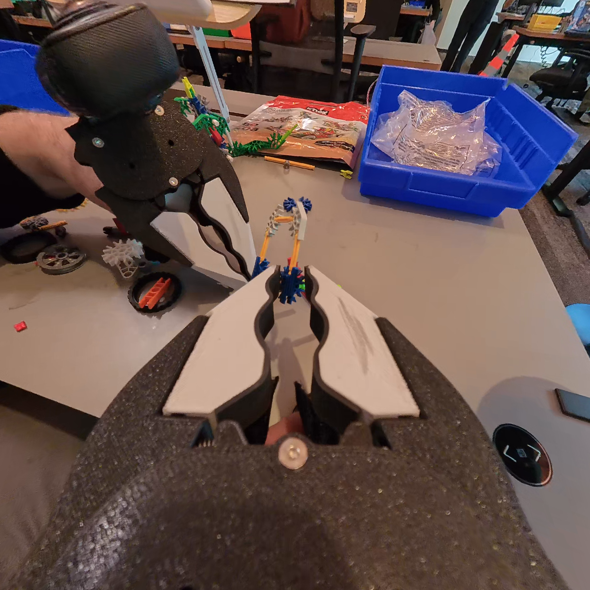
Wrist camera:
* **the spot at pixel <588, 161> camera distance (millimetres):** 1613
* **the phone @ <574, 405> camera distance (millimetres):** 182
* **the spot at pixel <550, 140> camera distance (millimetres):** 285
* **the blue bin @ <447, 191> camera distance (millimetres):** 310
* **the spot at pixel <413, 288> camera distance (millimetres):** 253
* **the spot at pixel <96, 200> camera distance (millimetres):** 197
